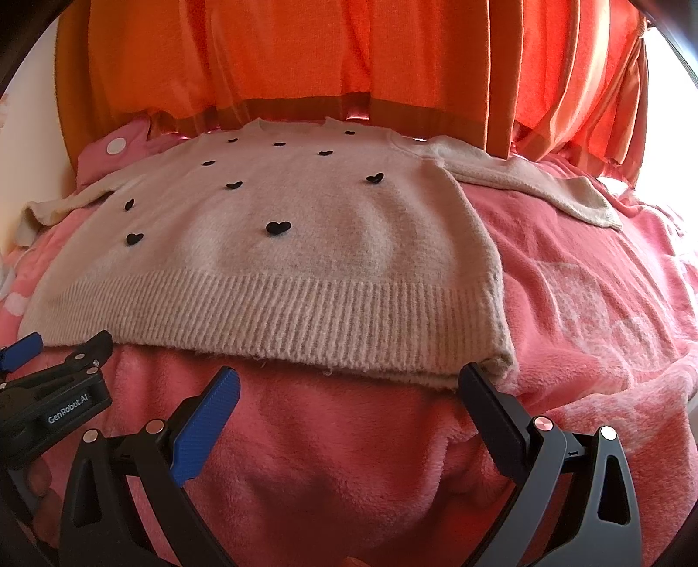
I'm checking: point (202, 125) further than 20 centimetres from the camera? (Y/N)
Y
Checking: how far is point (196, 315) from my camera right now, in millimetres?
148 millimetres
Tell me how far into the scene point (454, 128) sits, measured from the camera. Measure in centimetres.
41.3 centimetres
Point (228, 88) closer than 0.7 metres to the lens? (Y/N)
Y
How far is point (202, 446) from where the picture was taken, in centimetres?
7.1 centimetres
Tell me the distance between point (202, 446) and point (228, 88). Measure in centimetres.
64.2 centimetres
